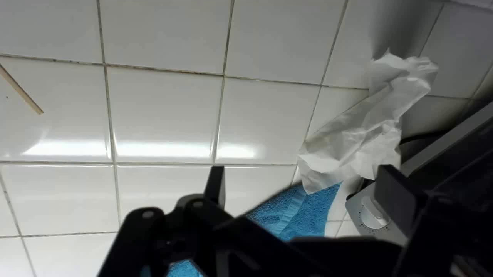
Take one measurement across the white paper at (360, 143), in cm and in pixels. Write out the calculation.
Real span ≈ 19.4 cm
Opposite edges: (322, 188), (430, 61)
Apparent span = sqrt((430 - 322)^2 + (188 - 61)^2) = 167 px
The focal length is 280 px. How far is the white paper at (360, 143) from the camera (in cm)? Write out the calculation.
Depth = focal length * real span / apparent span = 280 * 19.4 / 167 = 32.5 cm
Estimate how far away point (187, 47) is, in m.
0.268
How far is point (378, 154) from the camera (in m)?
0.355
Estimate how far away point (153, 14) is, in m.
0.247
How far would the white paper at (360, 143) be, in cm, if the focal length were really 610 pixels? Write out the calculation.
Depth = focal length * real span / apparent span = 610 * 19.4 / 167 = 70.9 cm
